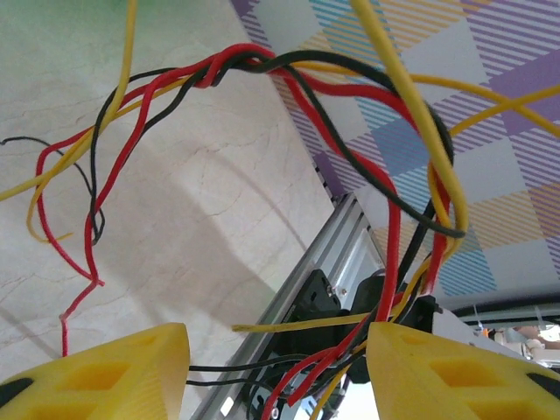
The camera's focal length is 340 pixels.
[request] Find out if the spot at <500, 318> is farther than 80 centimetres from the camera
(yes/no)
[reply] no
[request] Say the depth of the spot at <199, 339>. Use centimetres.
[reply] 29.8 centimetres
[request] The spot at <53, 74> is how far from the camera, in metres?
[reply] 0.261 metres
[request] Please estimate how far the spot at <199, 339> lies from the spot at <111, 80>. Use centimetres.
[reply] 24.0 centimetres
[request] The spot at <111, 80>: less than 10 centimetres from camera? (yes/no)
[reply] no
